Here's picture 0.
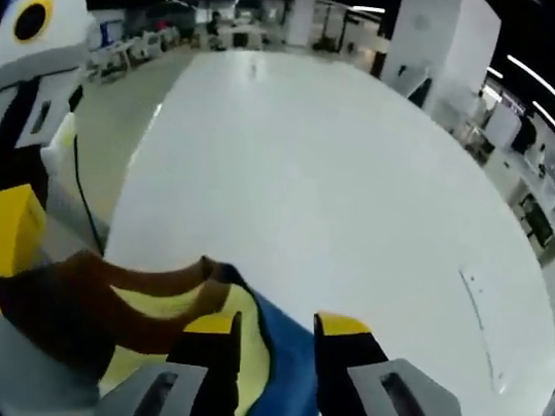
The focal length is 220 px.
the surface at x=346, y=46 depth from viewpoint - 5.56m
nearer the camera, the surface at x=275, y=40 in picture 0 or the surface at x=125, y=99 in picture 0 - the surface at x=125, y=99 in picture 0
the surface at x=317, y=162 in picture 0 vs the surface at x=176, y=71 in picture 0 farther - the surface at x=176, y=71 in picture 0
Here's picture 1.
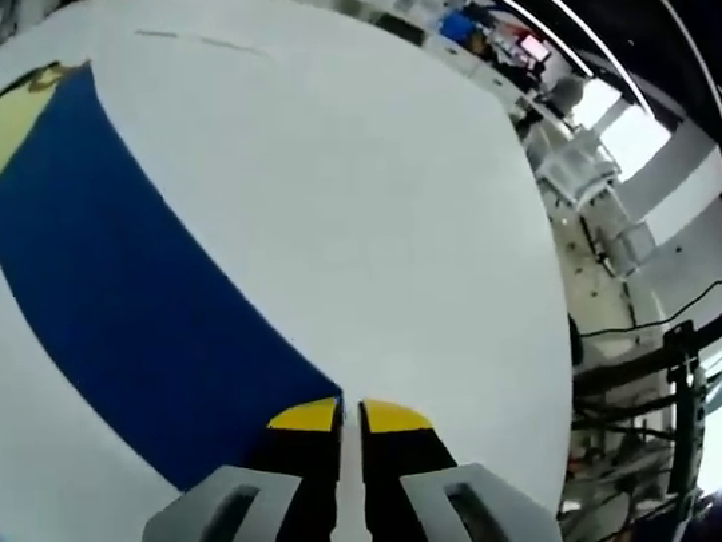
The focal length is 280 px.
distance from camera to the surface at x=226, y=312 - 0.12m
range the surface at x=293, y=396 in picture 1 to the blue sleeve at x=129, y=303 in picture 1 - 0.09m
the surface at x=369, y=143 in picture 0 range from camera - 0.51m
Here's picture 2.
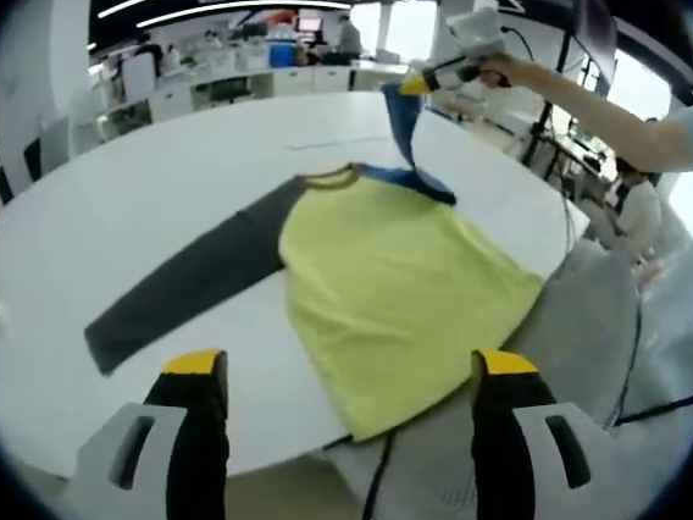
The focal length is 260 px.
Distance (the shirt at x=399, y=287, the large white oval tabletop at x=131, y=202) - 0.56m
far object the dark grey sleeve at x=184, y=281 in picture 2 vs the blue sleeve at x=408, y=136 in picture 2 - the blue sleeve
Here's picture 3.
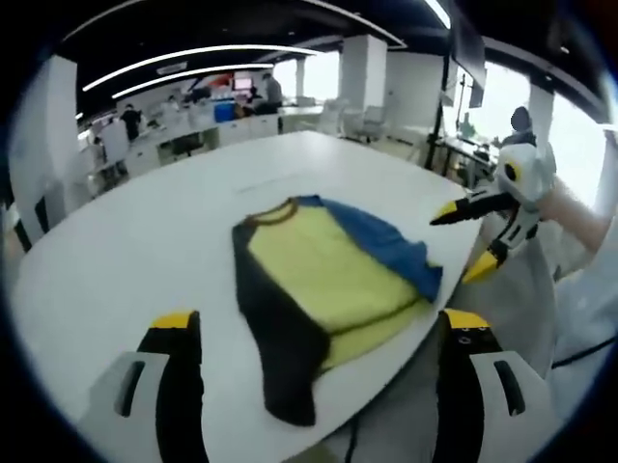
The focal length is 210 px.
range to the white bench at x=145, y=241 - 0.37m
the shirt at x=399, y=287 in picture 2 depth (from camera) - 0.33m
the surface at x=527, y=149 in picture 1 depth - 1.60m
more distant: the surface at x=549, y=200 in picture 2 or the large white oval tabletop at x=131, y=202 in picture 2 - the surface at x=549, y=200 in picture 2
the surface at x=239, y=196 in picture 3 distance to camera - 0.55m
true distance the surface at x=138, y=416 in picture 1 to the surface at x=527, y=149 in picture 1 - 2.17m
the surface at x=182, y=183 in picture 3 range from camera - 0.63m
